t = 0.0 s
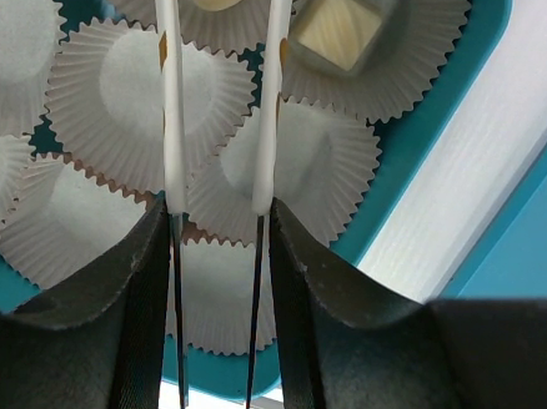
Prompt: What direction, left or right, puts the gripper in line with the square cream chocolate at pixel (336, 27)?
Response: Right.

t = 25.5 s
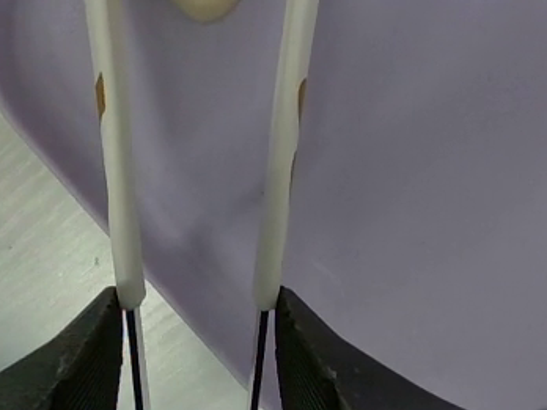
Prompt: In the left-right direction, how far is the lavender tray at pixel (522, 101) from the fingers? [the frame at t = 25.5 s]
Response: 86 mm to the right.

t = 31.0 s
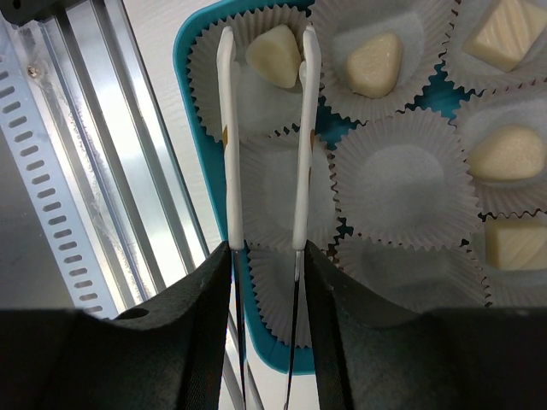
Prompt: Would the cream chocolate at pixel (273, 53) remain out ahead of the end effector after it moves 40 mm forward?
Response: Yep.

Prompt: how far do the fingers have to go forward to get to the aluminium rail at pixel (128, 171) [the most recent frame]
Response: 91 mm.

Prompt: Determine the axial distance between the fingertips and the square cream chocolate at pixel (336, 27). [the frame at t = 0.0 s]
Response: 67 mm.

